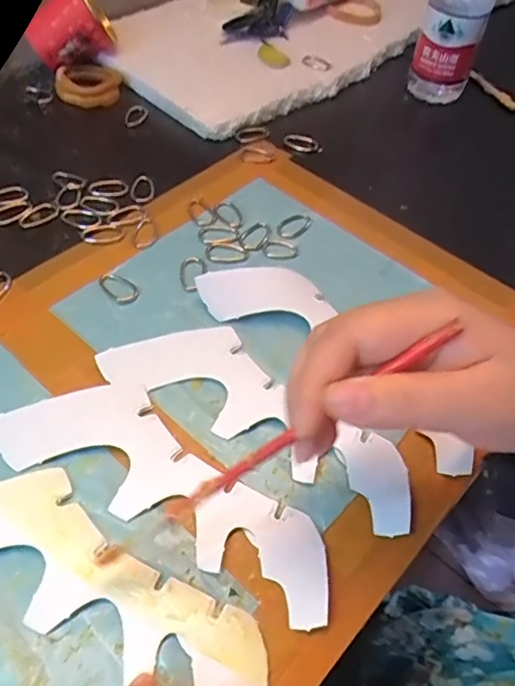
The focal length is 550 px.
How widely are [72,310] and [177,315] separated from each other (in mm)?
76

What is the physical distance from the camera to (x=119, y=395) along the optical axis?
353 mm

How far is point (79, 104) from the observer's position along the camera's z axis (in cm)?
57.2

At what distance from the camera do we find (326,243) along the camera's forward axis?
1.532 feet

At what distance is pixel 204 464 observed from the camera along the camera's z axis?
1.078 ft

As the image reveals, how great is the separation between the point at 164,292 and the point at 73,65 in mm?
343

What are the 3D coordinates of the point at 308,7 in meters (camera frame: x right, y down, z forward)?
(0.063, -0.413, 0.681)

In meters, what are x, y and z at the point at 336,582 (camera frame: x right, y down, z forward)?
(0.042, 0.127, 0.292)

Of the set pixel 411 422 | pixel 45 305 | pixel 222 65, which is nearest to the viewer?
pixel 411 422

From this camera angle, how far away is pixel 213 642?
266mm

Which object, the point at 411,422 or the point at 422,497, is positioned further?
the point at 422,497

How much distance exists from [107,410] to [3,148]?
320 millimetres

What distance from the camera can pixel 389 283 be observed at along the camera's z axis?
439 millimetres

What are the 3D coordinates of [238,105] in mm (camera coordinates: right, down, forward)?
(-19, -241, 562)

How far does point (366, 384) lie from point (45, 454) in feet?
0.686

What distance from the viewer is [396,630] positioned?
0.493 meters

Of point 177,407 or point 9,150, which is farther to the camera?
point 9,150

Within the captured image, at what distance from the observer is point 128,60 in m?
0.646

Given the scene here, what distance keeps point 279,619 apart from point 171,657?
0.184ft

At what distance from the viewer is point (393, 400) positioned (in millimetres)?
208

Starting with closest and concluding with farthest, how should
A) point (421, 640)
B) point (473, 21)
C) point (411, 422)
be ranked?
point (411, 422) → point (421, 640) → point (473, 21)

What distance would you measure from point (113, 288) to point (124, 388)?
93 millimetres

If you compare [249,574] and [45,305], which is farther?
[45,305]
